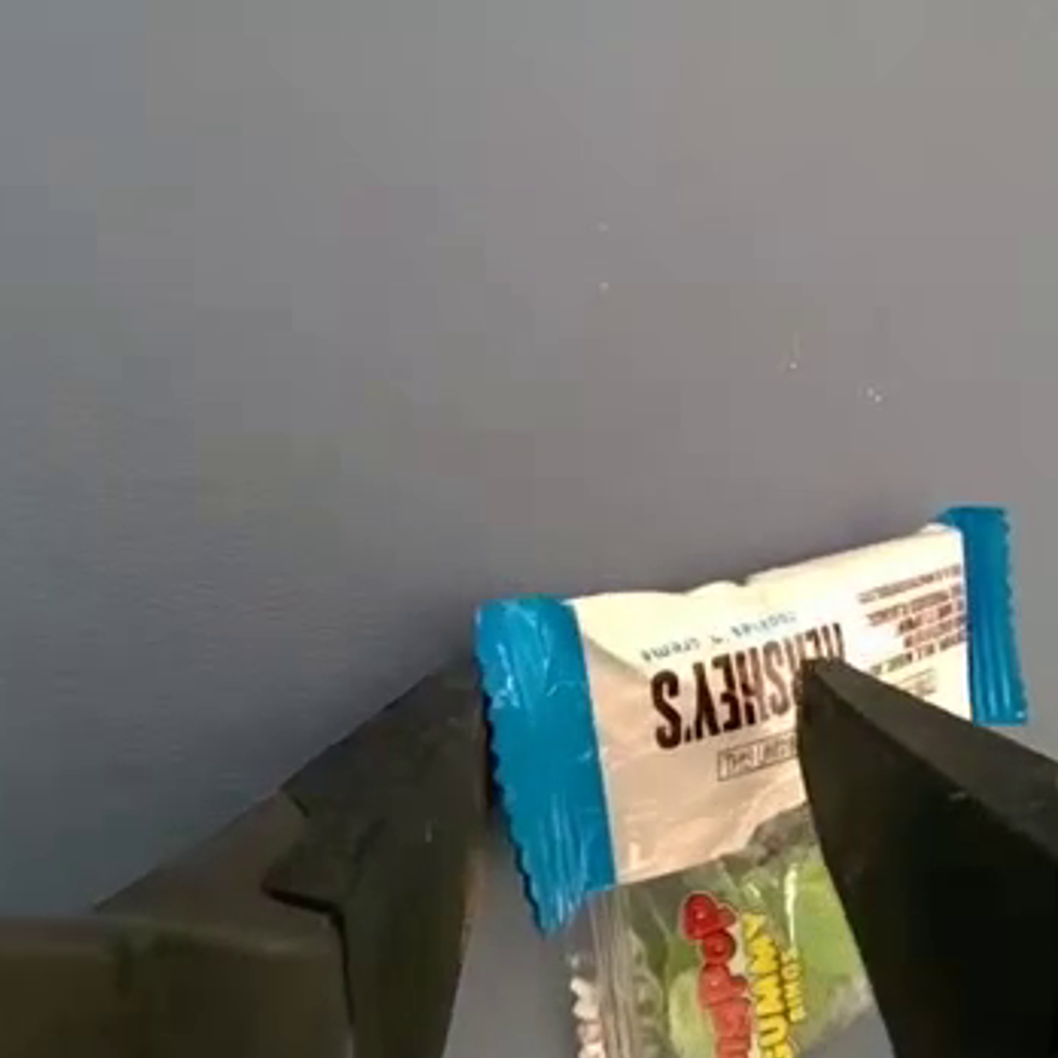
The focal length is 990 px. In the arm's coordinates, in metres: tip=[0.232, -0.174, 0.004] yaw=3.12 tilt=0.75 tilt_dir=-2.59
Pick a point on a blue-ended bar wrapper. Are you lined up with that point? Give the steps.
Blue-ended bar wrapper: at (758, 706)
Going straight down, the gripper lands at: (634, 719)
Offset right in the image: about 0.013 m
Offset up in the image: about 0.000 m
Image right, in the arm's axes = (cos(yaw), sin(yaw)) = (cos(3.12), sin(3.12)) = (-1.000, 0.022)
Image up, in the arm's axes = (-sin(yaw), cos(yaw)) = (-0.022, -1.000)
Move = offset right * image right + offset up * image up = 0.013 * (-1.000, 0.022) + 0.000 * (-0.022, -1.000) = (-0.013, 0.000) m
Target = tip + move = (0.232, -0.174) + (-0.013, 0.000) = (0.219, -0.174) m
Length of the move = sqrt((-0.013)^2 + 0.000^2) = 0.013 m
Lined up (within 0.02 m)? 0.013 < 0.02, so yes
